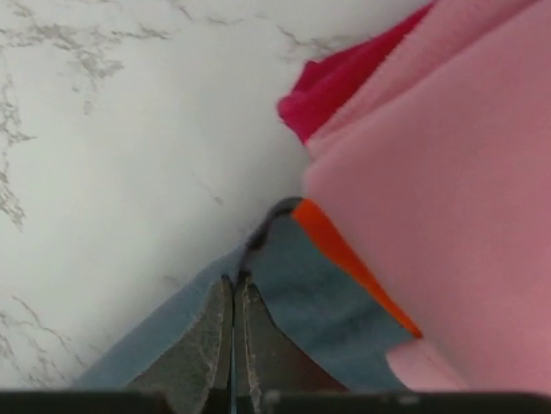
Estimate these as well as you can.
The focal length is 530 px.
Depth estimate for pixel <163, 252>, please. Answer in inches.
It's 9.6 in away.
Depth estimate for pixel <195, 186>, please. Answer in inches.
It's 9.0 in away.
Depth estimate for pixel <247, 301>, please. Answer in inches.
It's 4.9 in away.
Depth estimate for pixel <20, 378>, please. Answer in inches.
It's 12.5 in away.
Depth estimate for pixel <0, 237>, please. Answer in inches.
It's 11.8 in away.
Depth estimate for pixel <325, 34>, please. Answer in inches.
It's 7.6 in away.
